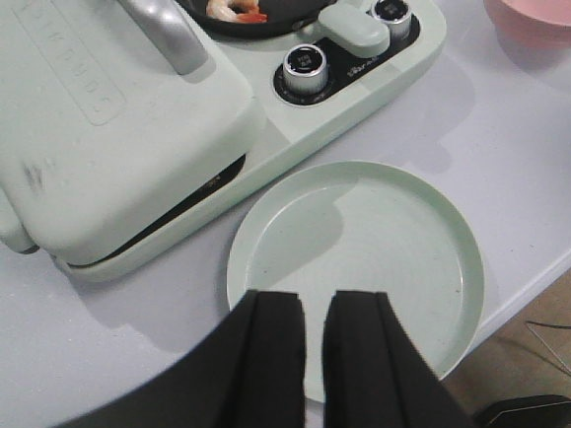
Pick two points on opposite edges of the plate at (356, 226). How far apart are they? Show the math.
Real span ≈ 18.4 cm
Opposite edges: (229, 301), (478, 252)
Apparent span = √((478 - 229)² + (301 - 252)²) = 254 px
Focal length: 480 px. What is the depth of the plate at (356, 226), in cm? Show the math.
Distance from the camera = focal length × real span / apparent span = 480 × 18.4 / 254 = 34.8 cm
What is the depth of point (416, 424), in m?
0.07
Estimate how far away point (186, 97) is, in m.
0.30
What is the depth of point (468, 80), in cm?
44.8
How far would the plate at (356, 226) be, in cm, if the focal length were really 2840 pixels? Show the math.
Distance from the camera = focal length × real span / apparent span = 2840 × 18.4 / 254 = 205.7 cm
